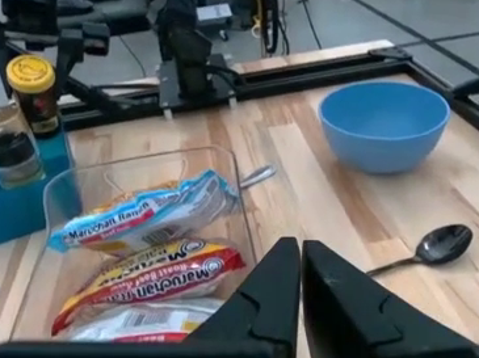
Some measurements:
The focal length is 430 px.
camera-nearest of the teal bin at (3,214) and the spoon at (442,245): the spoon
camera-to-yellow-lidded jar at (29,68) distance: 49 centimeters
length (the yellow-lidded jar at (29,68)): 10 centimeters
